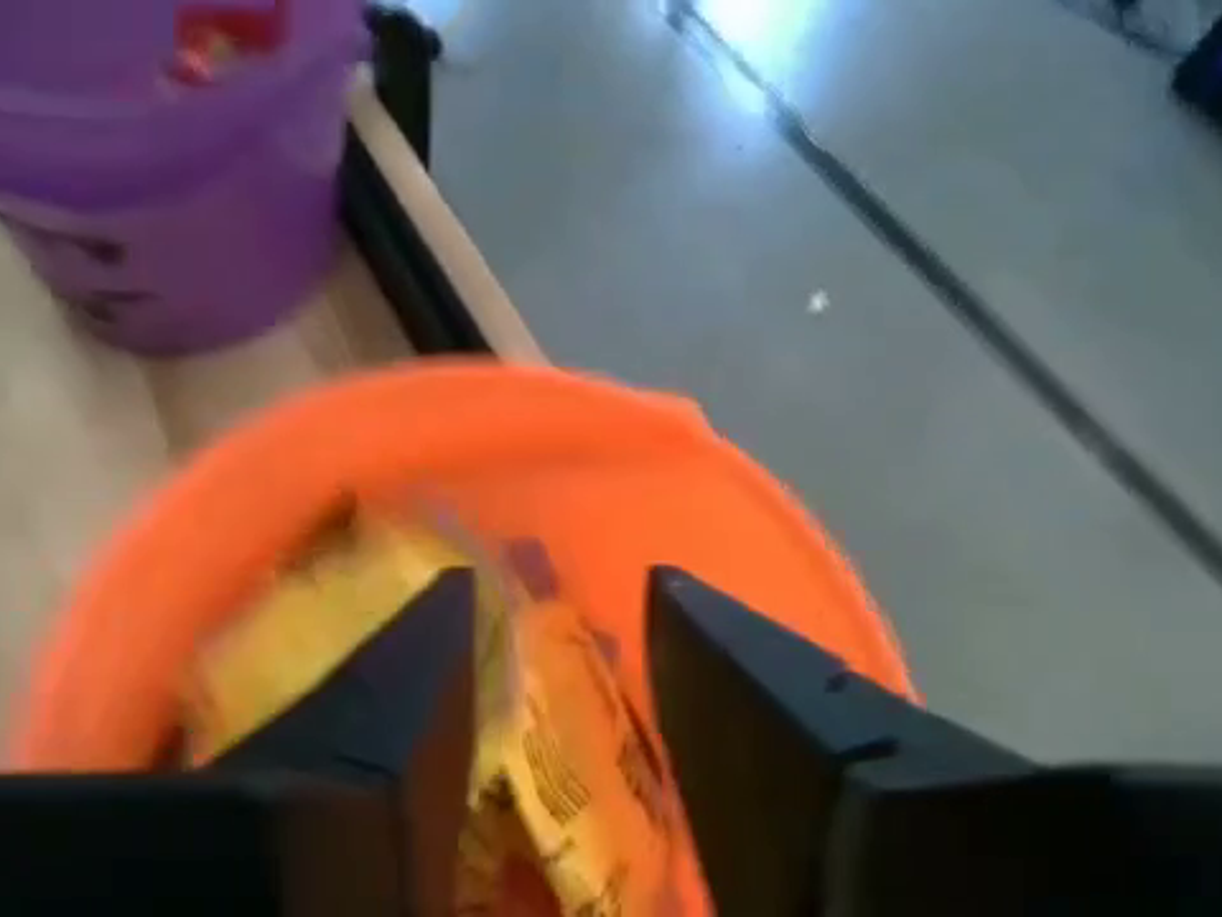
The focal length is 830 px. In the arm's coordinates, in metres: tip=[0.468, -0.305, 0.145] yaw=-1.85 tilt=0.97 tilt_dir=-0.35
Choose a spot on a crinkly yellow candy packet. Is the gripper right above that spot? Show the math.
Crinkly yellow candy packet: pixel (543, 750)
Spot straight below the gripper: (525, 725)
Error right in the picture ≈ 0.004 m
Error up in the picture ≈ -0.004 m
Picture right, in the arm's axes = (cos(yaw), sin(yaw)) = (cos(-1.85), sin(-1.85)) = (-0.276, -0.961)
Picture up, in the arm's axes = (-sin(yaw), cos(yaw)) = (0.961, -0.276)
Move = error right × picture right + error up × picture up = 0.004 × (-0.276, -0.961) + (-0.004) × (0.961, -0.276) = (-0.005, -0.003) m
Target = tip + move = (0.468, -0.305) + (-0.005, -0.003) = (0.463, -0.308) m
Length of the move = √((-0.005)² + (-0.003)²) = 0.006 m
Lined up (within 0.02 m)? 0.006 < 0.02, so yes
